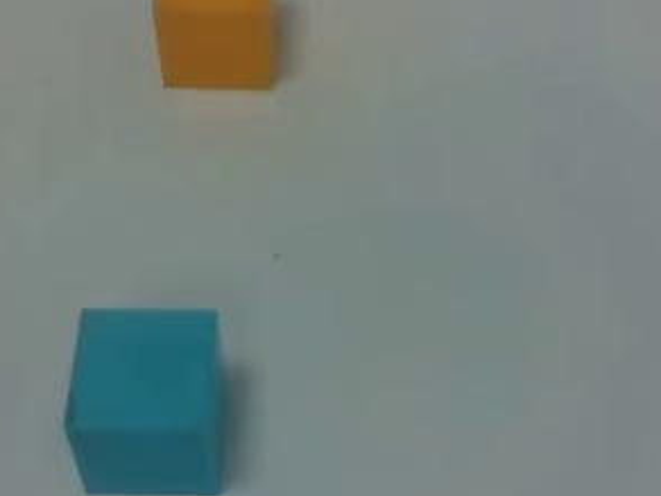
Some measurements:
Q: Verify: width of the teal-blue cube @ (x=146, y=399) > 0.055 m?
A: no
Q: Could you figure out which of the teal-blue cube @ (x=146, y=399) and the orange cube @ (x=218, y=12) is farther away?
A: the orange cube
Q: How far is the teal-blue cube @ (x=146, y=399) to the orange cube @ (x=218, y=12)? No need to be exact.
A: 16 cm
